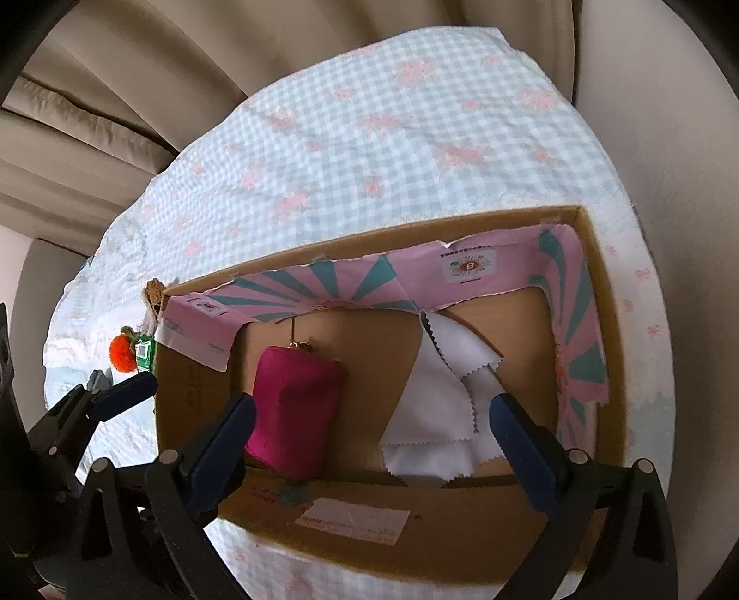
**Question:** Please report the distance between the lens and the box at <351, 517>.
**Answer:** 5.2 inches

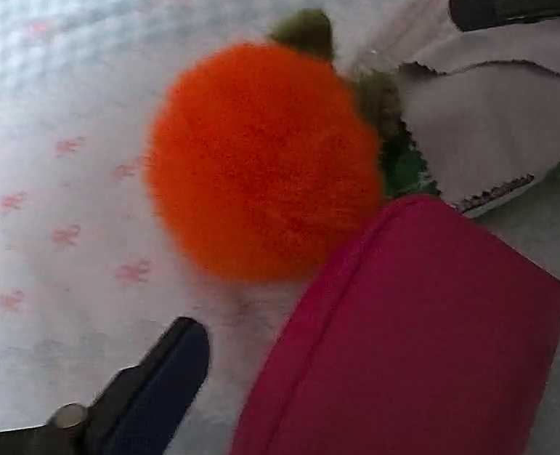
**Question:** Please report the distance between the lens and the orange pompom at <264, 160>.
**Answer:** 5.0 inches

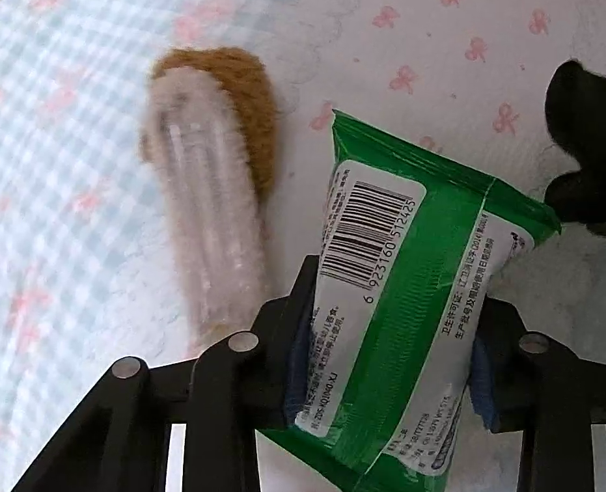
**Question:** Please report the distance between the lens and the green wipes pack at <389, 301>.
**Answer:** 4.1 inches

